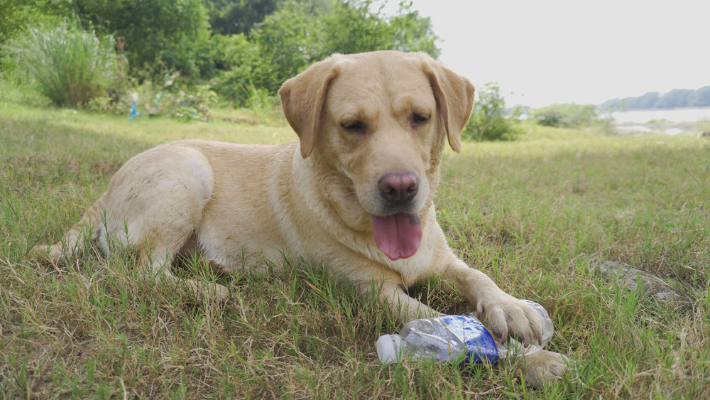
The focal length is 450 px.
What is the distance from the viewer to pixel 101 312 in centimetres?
206

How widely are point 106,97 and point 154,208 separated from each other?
9.57 m

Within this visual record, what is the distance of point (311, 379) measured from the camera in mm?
1638

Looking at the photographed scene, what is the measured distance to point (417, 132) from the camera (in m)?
2.28

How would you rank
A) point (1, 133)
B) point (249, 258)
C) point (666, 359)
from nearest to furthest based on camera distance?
point (666, 359)
point (249, 258)
point (1, 133)

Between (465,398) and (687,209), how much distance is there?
328 cm

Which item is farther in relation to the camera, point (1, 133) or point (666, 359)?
point (1, 133)

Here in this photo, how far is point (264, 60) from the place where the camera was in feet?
50.6

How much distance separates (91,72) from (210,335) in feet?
36.0

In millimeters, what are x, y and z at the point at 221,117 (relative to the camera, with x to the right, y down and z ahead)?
(-3463, -2143, 11695)

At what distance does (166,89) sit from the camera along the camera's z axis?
1365 centimetres

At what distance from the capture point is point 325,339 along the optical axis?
1980 millimetres

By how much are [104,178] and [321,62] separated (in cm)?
306

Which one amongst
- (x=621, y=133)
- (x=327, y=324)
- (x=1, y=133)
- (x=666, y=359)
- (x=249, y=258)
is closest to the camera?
(x=666, y=359)

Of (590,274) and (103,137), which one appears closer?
(590,274)

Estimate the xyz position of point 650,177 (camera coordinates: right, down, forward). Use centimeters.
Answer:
(341, -25, 519)

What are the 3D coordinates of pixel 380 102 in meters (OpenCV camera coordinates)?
(0.13, -0.48, 2.21)

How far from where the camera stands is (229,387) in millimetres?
1628

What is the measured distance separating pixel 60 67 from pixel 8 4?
335 inches

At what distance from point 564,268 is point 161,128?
26.6 ft

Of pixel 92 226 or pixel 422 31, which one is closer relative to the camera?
pixel 92 226

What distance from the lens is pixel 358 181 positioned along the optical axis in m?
2.19

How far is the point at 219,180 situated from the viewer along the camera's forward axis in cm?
314
